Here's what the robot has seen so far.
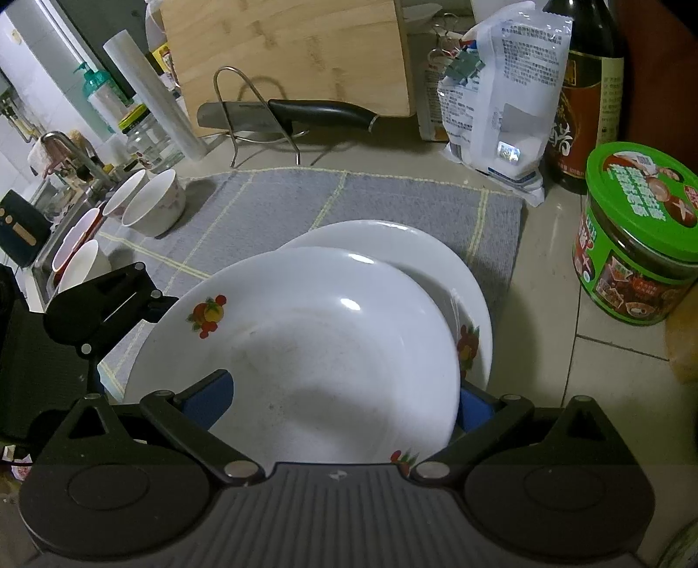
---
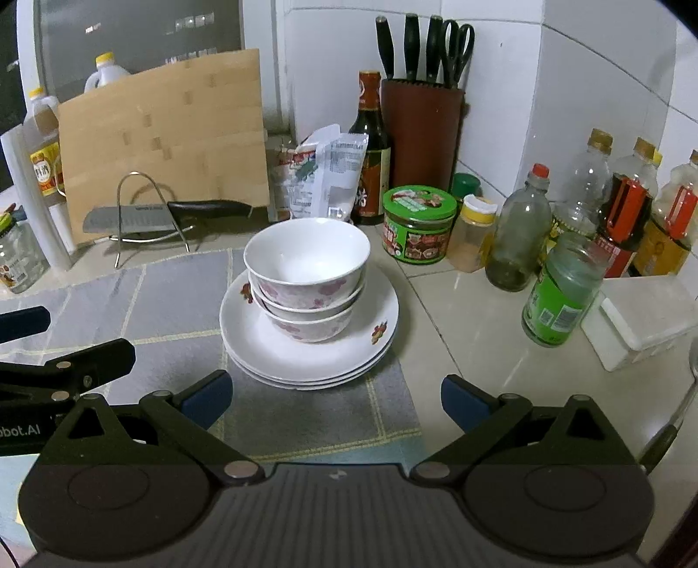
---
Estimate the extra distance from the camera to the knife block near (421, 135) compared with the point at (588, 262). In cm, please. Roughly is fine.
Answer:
About 17 cm
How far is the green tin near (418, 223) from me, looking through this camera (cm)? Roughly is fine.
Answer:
About 39 cm
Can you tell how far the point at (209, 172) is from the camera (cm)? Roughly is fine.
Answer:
About 43 cm
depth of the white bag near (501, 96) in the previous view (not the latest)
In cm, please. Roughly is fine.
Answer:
About 19 cm
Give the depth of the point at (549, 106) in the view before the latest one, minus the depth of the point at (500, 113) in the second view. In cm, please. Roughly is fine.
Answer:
-19 cm
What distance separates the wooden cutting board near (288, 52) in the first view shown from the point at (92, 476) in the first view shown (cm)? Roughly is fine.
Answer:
About 37 cm
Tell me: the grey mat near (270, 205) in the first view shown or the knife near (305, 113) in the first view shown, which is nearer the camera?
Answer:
The knife
